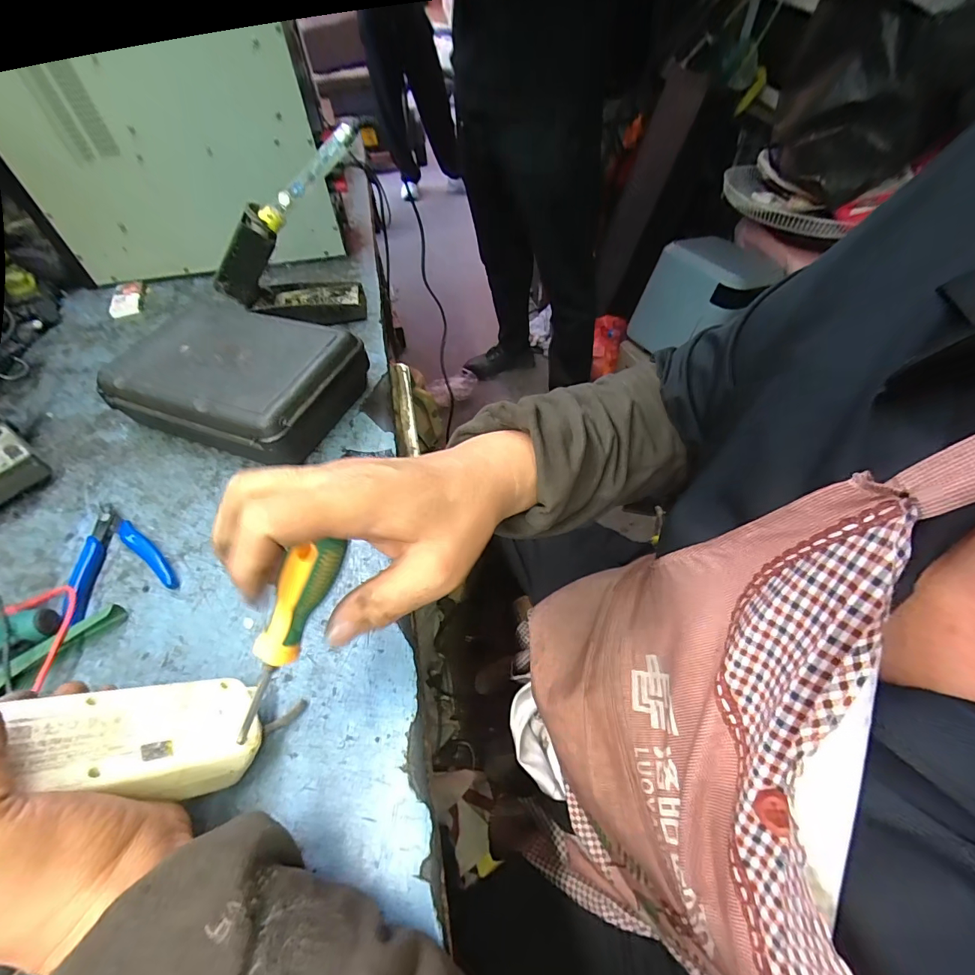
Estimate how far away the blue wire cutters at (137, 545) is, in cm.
37.7
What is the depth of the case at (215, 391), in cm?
47.3
